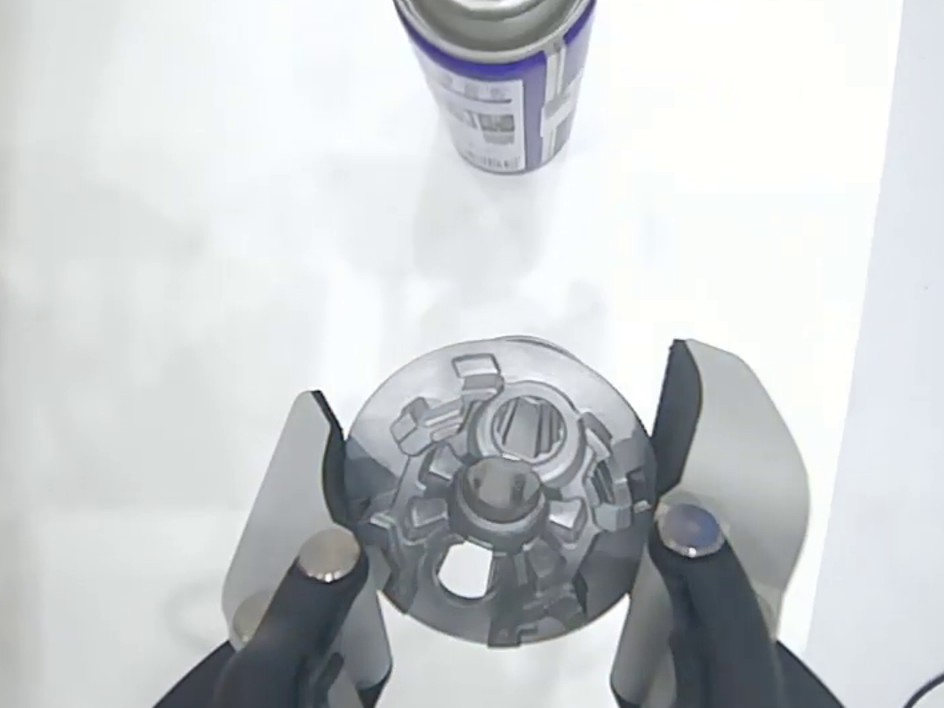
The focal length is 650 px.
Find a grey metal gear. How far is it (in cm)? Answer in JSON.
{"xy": [508, 450], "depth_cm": 10.3}
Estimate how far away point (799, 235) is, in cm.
21.9
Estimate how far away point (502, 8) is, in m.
0.117
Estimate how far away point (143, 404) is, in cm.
23.1
